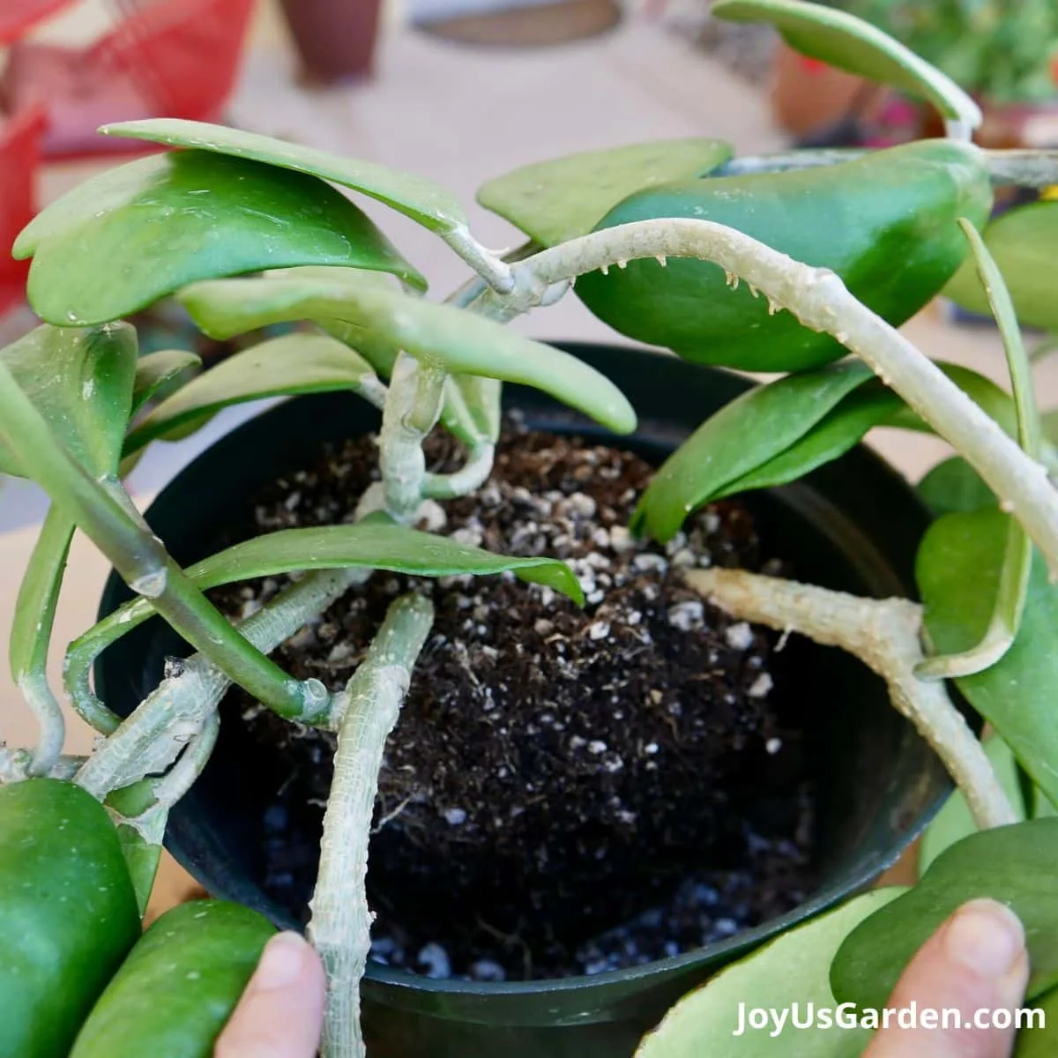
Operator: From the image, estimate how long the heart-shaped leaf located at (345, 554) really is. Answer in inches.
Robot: around 4.5 inches
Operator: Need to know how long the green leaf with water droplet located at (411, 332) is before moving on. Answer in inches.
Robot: It comes to about 3.4 inches.
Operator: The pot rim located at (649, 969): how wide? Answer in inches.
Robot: Close to 7.9 inches.
